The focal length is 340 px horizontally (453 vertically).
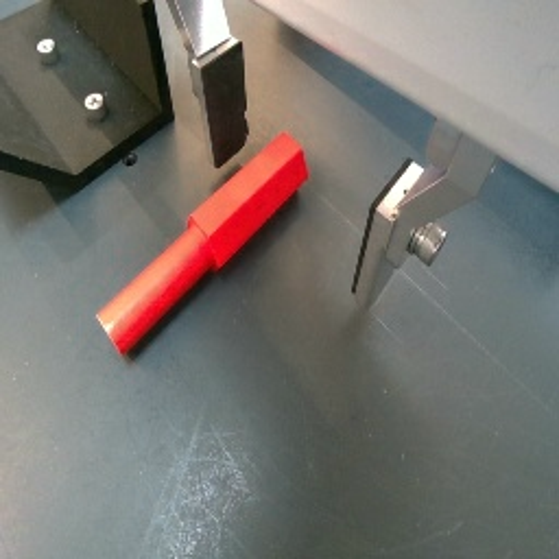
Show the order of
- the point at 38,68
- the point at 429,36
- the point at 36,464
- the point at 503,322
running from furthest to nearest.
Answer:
the point at 38,68 → the point at 503,322 → the point at 36,464 → the point at 429,36

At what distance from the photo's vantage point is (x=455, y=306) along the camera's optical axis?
0.148m

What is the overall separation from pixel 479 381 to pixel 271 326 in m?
0.084

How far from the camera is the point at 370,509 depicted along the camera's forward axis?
0.378 ft

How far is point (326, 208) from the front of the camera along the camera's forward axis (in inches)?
6.56

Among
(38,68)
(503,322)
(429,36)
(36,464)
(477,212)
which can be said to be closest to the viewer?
(429,36)

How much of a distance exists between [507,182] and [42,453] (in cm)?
23.0

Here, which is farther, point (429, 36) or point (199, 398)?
point (199, 398)

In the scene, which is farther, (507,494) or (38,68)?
(38,68)

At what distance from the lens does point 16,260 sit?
0.486 feet

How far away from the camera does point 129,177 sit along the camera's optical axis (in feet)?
0.556

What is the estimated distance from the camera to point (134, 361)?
0.132 metres

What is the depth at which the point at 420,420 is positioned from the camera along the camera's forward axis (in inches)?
5.03

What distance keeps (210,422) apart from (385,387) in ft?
0.221

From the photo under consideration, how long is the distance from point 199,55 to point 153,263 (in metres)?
0.068

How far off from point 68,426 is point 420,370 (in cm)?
13.4

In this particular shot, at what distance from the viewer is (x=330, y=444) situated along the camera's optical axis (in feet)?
0.403

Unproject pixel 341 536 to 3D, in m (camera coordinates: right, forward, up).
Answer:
(0.023, 0.112, -0.064)

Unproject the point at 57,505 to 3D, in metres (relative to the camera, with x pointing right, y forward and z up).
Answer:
(-0.071, 0.112, -0.056)

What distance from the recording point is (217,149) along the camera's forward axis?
0.169 meters

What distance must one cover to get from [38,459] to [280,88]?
17.9cm

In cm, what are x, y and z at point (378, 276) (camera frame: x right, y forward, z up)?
(3.8, 12.2, 0.1)
